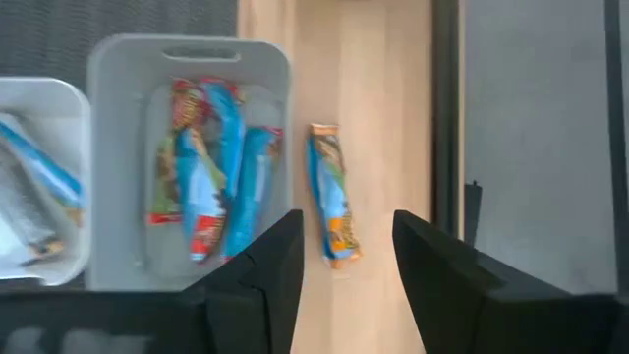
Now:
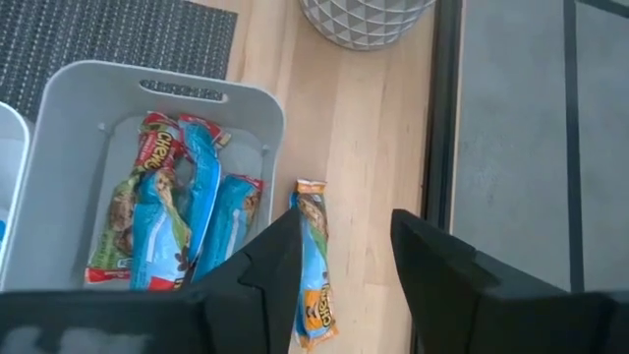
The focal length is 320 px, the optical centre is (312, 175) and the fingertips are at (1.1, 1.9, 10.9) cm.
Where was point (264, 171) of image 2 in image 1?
[282, 120]
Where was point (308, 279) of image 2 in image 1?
[330, 210]
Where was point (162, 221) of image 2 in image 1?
[200, 169]
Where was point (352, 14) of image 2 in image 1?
out of view
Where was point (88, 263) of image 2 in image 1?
[147, 209]
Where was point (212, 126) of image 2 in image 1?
[230, 84]
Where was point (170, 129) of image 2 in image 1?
[195, 91]
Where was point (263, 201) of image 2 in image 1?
[283, 145]
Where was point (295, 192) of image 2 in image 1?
[310, 135]
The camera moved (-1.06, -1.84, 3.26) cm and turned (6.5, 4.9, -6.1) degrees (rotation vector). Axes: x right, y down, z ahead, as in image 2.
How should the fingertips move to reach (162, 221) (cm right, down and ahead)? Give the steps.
In image 1: (200, 169)
Lens distortion: small
Without the rotation = (200, 169) rotated by (-6.5, -4.9, 6.1) degrees = (167, 192)
Parallax in y = 192 - 221 = -29 px
Pixels from centre = 192 - 175 = 17 px
Depth = (focal length * move down - pixels from centre * move ahead) / parallax = (320 * (-1.84) - 17 * 3.26) / (-29) = (-588.8 - 55.42) / (-29) = -644.22 / (-29) = 22.2 cm
Right of the camera = (x - centre x) * depth / focal length = (162 - 312) * 22.2 / 320 = -10.4 cm
Down from the camera = (y - centre y) * depth / focal length = (221 - 175) * 22.2 / 320 = 3.2 cm
Offset = (right, down, depth) - fingertips = (-10.4, 3.2, 22.2) - (1.1, 1.9, 10.9) = (-11.5, 1.3, 11.3) cm
Would the fingertips close on that exact spot? no
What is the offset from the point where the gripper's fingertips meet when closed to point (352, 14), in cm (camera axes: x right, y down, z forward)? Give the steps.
In image 1: out of view, so can't triangulate
Depth ≈ 26.9 cm
Right of the camera = (x - centre x) * depth / focal length = (352 - 312) * 26.9 / 320 = 3.4 cm
Down from the camera = (y - centre y) * depth / focal length = (14 - 175) * 26.9 / 320 = -13.5 cm
Offset = (right, down, depth) - fingertips = (3.4, -13.5, 26.9) - (1.1, 1.9, 10.9) = (2.3, -15.4, 16.0) cm
Would the fingertips close on that exact spot? no
